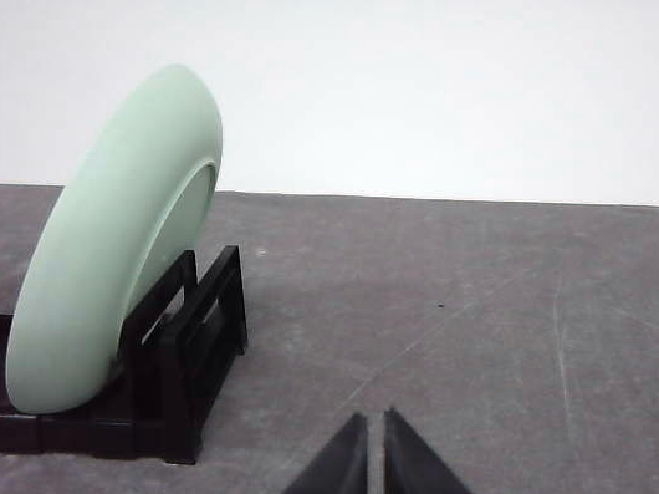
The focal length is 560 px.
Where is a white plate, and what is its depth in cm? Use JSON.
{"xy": [133, 205], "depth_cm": 23.4}
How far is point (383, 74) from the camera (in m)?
0.66
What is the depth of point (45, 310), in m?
0.22
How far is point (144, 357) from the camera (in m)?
0.29
